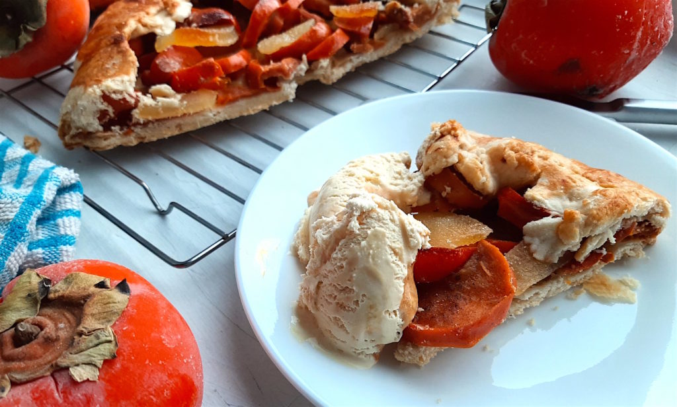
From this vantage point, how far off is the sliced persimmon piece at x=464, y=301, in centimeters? 29.1 cm
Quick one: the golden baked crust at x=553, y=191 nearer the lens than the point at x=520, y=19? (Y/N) Y
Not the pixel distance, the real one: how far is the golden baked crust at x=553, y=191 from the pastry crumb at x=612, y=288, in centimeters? 4.6 cm
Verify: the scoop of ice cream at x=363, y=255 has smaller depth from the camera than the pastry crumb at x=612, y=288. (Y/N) Y
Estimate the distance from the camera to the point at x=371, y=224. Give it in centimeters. 27.5 cm
